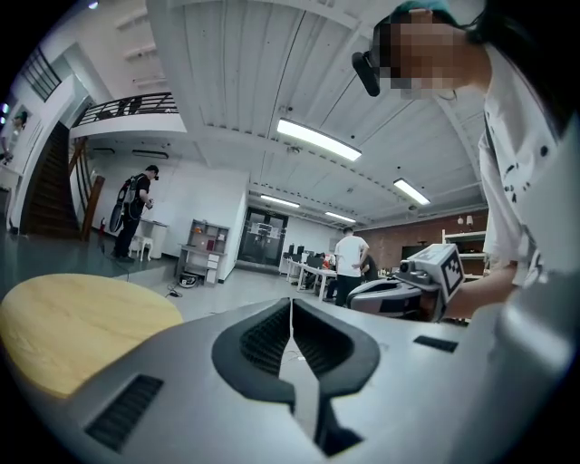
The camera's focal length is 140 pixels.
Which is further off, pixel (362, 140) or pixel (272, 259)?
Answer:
Pixel (272, 259) is farther.
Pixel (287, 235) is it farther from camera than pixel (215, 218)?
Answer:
yes
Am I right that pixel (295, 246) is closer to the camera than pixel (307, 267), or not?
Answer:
no
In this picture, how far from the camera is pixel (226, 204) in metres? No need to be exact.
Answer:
That's 3.1 metres.
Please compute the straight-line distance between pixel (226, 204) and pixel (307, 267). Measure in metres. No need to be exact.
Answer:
2.5 metres
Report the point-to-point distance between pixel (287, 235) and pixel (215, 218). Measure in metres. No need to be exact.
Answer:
About 2.5 metres, straight-line.
